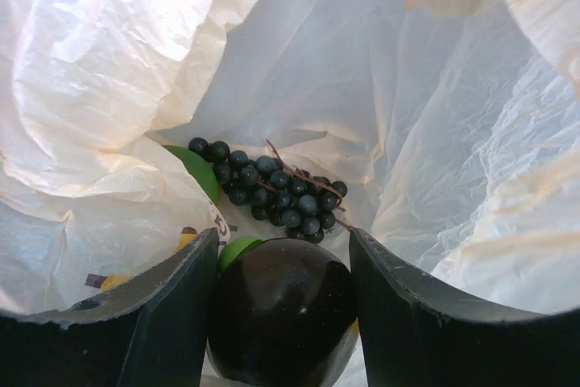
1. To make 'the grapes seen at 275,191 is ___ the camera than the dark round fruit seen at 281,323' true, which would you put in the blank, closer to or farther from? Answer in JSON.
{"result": "farther from"}
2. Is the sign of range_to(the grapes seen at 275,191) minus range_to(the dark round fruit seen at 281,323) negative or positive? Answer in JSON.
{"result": "positive"}
